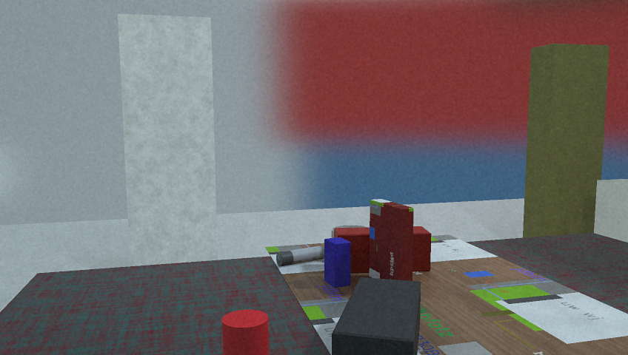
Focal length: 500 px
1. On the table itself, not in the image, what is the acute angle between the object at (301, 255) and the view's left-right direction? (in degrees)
31
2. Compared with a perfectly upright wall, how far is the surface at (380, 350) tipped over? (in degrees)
0
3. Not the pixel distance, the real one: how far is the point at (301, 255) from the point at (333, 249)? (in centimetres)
10.3
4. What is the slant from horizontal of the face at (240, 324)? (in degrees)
1
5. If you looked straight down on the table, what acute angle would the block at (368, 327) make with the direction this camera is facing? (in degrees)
14
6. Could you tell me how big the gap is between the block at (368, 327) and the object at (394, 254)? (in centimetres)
8.3
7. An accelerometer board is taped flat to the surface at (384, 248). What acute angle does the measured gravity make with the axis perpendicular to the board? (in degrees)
90
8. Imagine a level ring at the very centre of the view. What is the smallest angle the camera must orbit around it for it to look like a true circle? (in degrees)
83
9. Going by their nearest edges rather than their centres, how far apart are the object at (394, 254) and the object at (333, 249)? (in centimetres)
3.5
